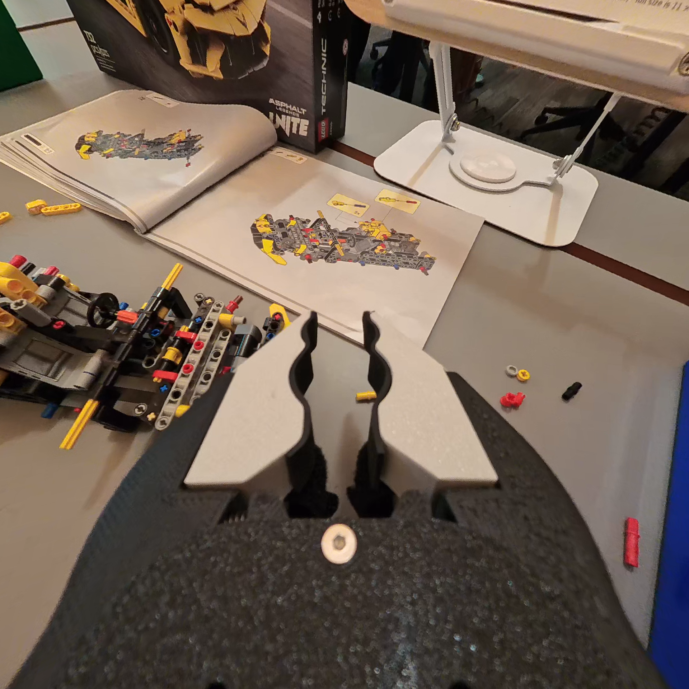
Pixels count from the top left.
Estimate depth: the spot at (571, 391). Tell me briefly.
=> Approximately 0.196m.
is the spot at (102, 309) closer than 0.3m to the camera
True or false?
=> True.
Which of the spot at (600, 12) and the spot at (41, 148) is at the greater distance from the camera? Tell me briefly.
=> Looks like the spot at (41, 148).
